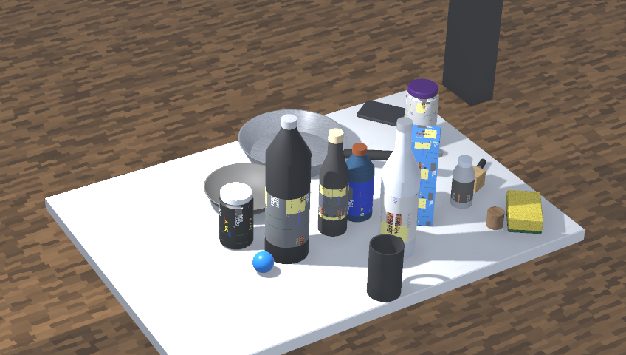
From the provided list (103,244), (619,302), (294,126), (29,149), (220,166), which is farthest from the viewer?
(29,149)

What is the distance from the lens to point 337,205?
292.0 cm

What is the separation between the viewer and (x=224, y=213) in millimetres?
2870

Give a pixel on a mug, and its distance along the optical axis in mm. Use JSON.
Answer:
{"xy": [385, 268], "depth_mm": 2743}

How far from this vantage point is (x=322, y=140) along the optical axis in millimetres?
3255

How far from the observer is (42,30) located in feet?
16.299

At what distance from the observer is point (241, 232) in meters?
2.887

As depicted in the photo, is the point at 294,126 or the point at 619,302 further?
the point at 619,302

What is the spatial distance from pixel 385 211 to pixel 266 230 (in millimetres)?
239

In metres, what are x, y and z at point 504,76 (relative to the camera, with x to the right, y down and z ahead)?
(0.630, -0.332, 4.785)

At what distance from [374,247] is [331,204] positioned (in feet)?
0.573

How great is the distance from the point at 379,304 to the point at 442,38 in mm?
2344

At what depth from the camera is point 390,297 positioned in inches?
109.64

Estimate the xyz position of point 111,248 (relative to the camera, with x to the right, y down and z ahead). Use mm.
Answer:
(-402, 142, 2908)

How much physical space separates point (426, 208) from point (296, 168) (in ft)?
1.149

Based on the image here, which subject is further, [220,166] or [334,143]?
[220,166]

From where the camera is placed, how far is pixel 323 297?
2.795m

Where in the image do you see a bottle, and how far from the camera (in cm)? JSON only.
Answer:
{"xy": [287, 194], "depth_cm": 278.8}

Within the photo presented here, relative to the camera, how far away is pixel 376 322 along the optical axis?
12.181 ft
